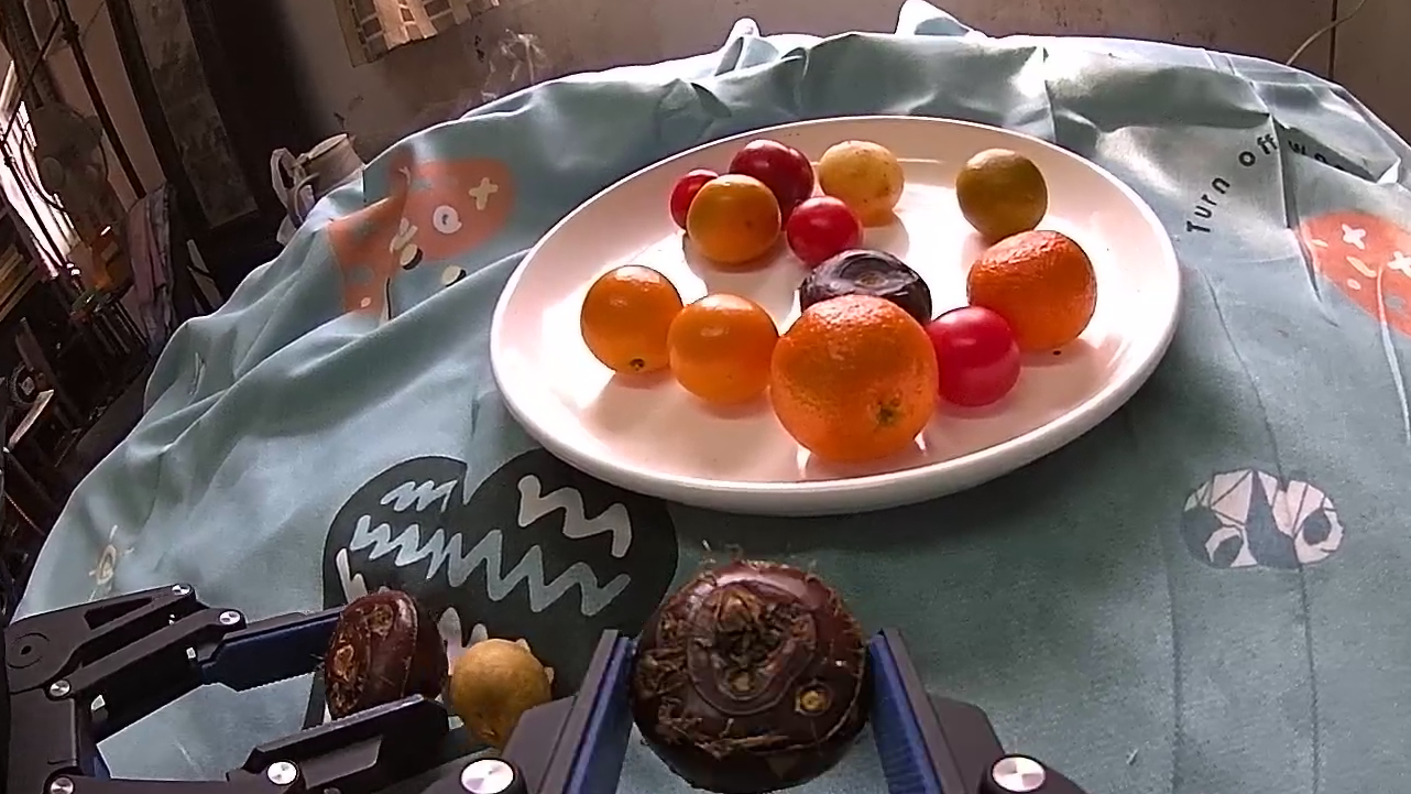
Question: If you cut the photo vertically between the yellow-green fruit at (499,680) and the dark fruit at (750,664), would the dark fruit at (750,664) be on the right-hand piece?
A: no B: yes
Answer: B

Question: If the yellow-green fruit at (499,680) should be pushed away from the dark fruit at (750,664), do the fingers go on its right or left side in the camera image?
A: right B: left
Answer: A

